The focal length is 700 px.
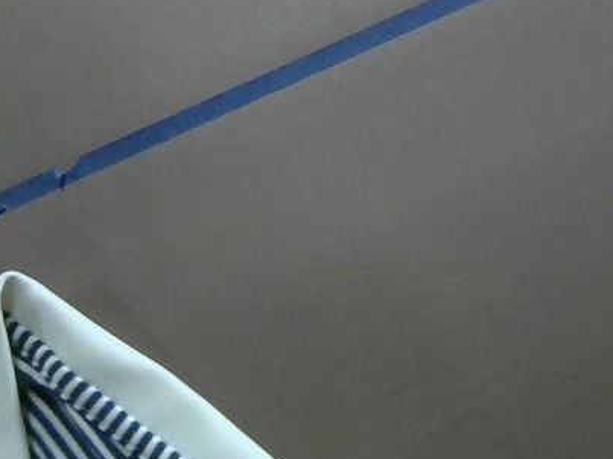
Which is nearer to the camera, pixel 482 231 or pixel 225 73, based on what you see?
pixel 482 231

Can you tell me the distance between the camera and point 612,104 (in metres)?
0.29

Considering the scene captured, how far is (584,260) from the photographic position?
28.6 cm

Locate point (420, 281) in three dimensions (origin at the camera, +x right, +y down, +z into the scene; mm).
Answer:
(47, 22, 292)

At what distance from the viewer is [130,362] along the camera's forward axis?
11.25 inches

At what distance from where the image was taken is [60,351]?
28.8 centimetres

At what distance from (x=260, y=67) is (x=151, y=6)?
2.42 inches

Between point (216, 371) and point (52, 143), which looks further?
point (52, 143)

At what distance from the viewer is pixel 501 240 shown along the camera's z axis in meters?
0.29

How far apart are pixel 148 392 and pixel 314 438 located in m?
0.07

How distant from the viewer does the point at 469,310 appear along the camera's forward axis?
28.8 centimetres

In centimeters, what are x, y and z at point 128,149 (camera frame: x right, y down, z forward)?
(-7.9, -3.6, 31.6)

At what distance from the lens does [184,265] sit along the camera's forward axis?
11.98 inches

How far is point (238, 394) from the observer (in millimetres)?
293

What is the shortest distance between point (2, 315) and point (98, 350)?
4.1 centimetres

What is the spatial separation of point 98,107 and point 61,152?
0.086 ft

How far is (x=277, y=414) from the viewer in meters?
0.29

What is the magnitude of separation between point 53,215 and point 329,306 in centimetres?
12.8

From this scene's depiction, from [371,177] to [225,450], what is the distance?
12.5 centimetres

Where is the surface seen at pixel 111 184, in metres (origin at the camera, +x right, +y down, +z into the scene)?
(-0.086, -0.020, 0.314)
